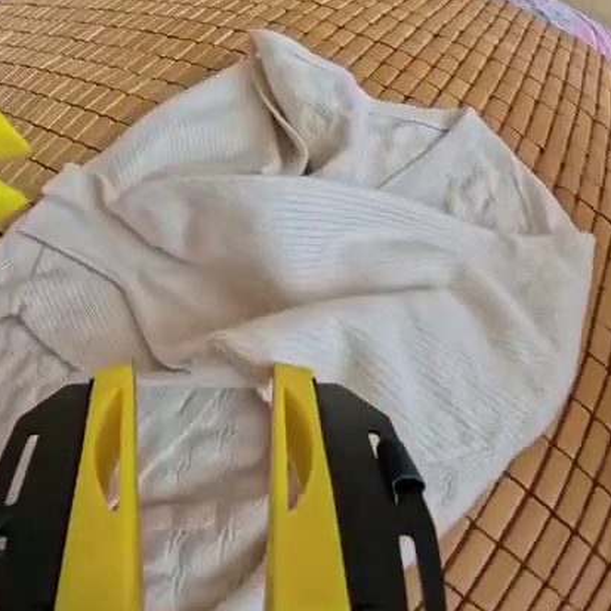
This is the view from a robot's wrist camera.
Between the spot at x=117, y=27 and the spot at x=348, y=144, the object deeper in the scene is the spot at x=117, y=27.
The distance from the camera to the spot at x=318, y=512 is 0.073 m.
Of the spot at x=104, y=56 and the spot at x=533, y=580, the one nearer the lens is the spot at x=533, y=580.
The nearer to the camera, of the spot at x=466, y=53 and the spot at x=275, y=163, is the spot at x=275, y=163.
